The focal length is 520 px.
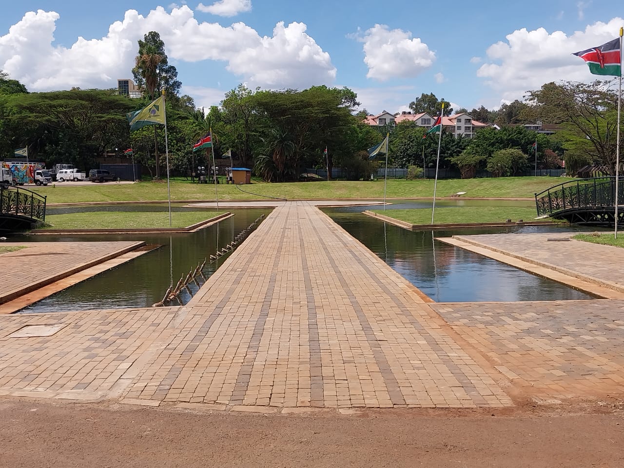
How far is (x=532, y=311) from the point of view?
7.95 meters

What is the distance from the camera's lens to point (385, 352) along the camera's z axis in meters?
6.02

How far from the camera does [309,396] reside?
4.83m

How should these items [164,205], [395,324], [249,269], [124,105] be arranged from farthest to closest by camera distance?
[124,105]
[164,205]
[249,269]
[395,324]

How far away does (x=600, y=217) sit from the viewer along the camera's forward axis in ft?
79.0

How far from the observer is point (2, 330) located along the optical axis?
280 inches

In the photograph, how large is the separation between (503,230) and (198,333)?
1727 cm

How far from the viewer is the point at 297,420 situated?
4371mm

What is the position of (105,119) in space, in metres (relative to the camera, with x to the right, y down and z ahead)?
(-26.64, -14.75, 66.50)

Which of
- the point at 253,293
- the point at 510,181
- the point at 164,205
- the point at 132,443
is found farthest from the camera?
the point at 510,181

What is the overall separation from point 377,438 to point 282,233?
15593mm

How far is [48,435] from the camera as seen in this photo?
413 centimetres

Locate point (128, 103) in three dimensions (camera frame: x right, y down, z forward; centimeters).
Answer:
(-2429, -1737, 6838)

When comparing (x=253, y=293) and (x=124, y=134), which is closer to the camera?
(x=253, y=293)

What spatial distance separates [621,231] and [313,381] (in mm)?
18201

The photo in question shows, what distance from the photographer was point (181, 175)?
238ft

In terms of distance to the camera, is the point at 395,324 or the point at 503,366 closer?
the point at 503,366

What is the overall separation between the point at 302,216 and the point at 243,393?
23407mm

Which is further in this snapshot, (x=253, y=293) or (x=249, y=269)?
(x=249, y=269)

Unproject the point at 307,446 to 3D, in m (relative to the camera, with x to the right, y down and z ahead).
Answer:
(-0.03, 1.63, 3.95)

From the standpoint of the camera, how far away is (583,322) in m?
7.25

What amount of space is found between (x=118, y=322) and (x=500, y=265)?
30.3ft

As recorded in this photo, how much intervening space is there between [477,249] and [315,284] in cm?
733
